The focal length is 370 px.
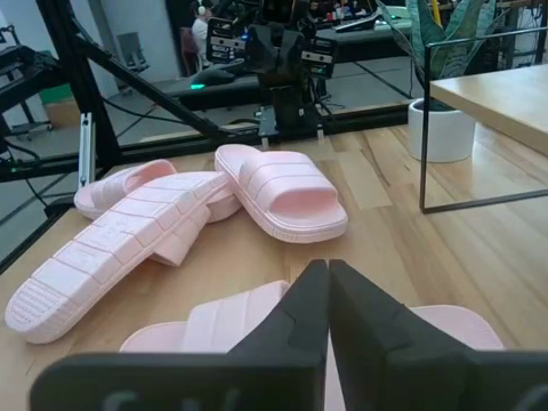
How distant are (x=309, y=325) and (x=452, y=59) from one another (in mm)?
513

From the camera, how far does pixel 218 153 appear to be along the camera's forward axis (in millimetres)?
508

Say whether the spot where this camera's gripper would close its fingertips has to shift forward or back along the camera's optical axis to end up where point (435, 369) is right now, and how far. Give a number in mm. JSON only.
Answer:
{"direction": "back", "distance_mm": 65}

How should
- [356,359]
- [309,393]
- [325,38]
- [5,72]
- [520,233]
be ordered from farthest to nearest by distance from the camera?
[5,72] → [325,38] → [520,233] → [356,359] → [309,393]

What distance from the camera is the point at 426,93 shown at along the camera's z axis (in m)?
0.350

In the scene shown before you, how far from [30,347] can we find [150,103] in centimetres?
56.1

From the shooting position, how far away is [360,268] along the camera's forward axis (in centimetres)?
35.0

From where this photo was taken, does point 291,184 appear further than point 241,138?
No

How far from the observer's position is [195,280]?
376 millimetres

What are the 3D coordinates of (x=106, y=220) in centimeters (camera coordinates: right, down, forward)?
(-17.4, 1.6, 39.5)

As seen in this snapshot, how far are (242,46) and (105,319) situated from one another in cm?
38.9

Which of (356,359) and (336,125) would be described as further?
(336,125)

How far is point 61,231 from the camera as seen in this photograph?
1.724ft

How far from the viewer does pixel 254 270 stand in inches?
14.78

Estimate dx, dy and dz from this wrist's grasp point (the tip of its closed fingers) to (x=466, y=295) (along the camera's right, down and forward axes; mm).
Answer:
(144, 55, 190)

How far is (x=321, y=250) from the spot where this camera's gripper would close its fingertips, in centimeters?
28.2

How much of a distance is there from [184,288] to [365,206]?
0.764ft

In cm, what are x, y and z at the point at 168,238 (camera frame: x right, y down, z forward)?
(-10.6, 3.3, 38.0)

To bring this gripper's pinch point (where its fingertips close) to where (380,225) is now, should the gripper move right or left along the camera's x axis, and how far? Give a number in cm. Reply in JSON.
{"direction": "right", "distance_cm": 10.4}

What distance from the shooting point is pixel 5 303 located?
1.293ft

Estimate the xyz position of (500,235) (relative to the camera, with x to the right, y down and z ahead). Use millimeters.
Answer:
(229, 31, 360)

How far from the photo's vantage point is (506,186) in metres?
0.441

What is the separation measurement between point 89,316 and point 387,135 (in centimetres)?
54.5

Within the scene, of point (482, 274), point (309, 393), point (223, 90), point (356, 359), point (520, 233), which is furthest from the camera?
point (223, 90)

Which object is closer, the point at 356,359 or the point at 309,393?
the point at 309,393

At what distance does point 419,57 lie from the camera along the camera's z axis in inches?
19.87

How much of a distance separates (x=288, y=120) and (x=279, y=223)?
39.5cm
